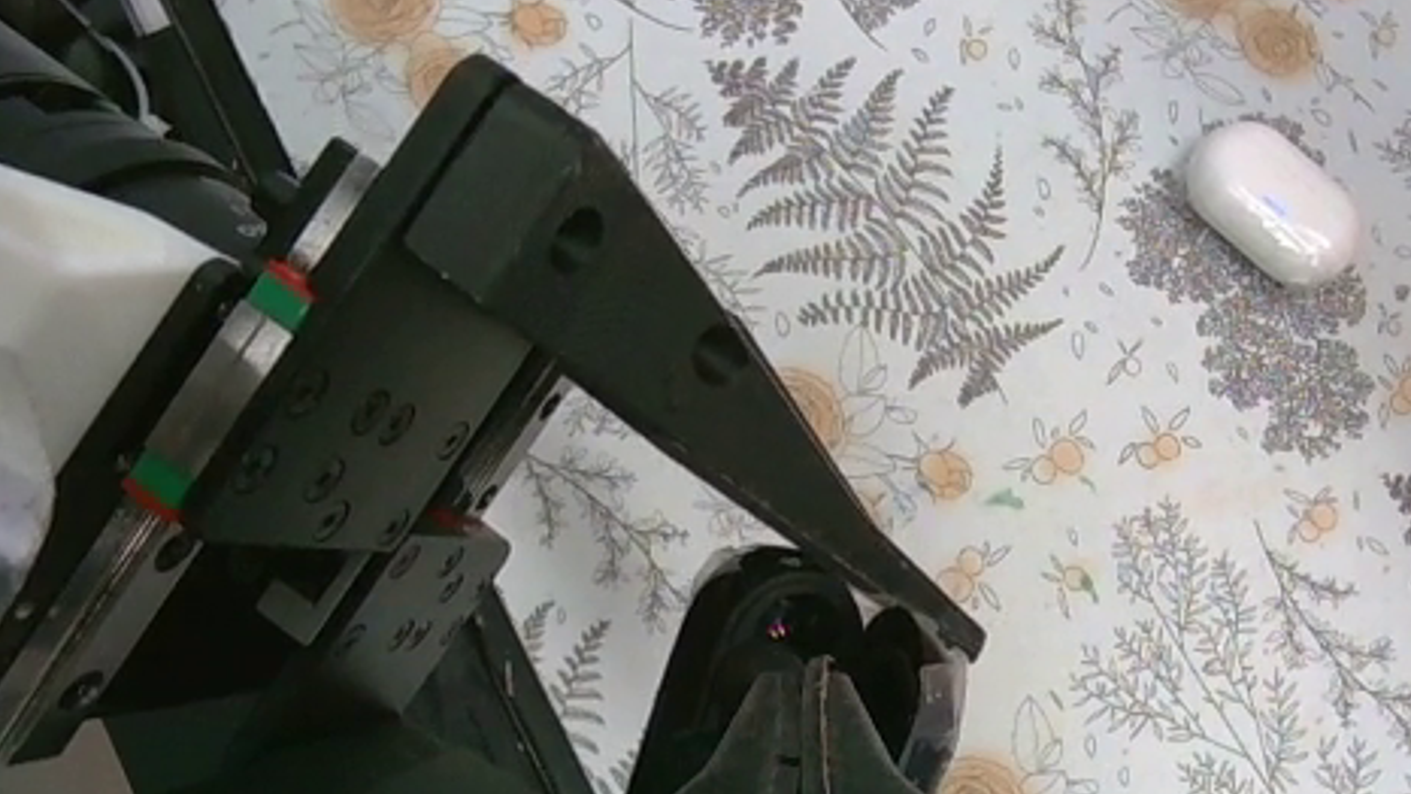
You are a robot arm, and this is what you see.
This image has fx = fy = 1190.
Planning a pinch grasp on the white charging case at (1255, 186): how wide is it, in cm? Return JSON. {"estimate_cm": 3.8}
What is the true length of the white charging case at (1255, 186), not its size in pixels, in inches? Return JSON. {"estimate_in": 2.6}
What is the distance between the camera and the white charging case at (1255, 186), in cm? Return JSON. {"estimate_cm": 41.2}
